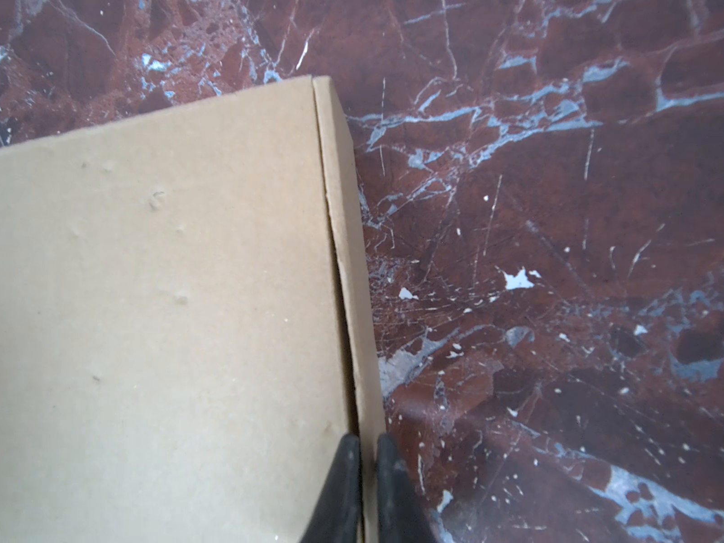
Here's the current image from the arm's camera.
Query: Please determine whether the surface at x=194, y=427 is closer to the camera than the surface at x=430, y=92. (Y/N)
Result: Y
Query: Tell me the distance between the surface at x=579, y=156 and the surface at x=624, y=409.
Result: Roughly 10.3 centimeters
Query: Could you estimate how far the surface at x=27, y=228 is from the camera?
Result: Roughly 12.0 centimeters
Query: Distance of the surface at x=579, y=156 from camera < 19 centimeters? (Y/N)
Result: Y
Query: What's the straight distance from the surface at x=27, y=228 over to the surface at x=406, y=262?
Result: Roughly 15.4 centimeters
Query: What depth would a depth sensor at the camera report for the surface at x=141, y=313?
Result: Roughly 11.1 centimeters
